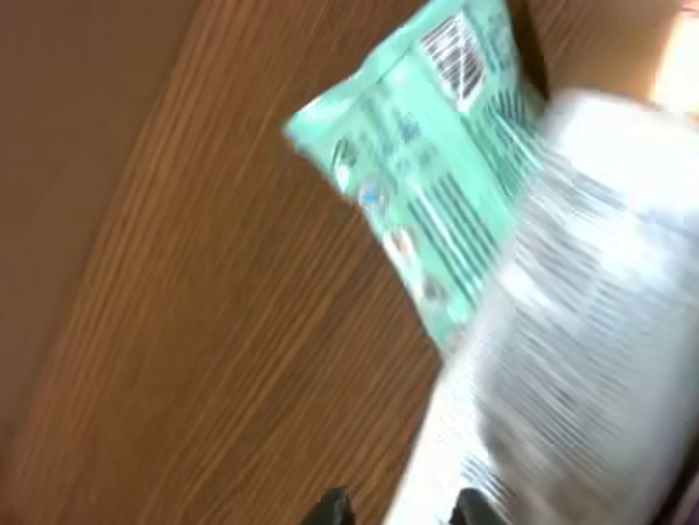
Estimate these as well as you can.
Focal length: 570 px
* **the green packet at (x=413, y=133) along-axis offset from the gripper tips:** 12 centimeters
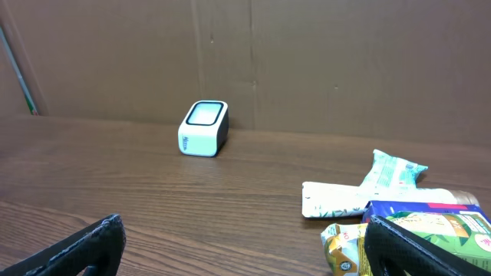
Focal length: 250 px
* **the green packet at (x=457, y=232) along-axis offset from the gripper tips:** 8 centimeters
